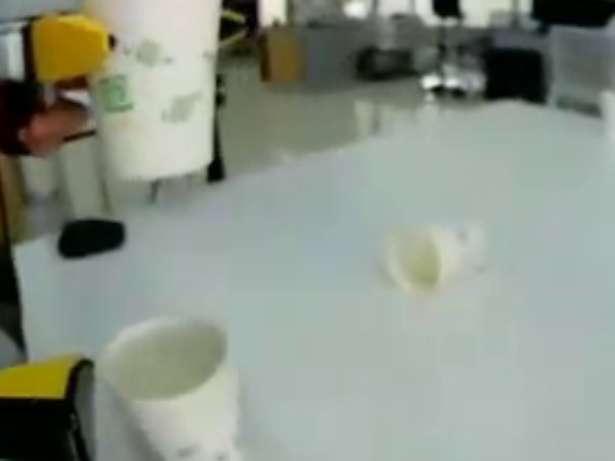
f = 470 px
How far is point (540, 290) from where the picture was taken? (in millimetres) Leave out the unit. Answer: 429
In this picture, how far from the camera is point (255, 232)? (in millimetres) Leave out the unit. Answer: 605
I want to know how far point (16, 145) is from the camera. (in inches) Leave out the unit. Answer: 10.4
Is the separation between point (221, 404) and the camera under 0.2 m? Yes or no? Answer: No.
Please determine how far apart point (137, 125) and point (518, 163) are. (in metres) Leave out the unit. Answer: 0.727
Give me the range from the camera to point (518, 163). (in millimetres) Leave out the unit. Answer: 755
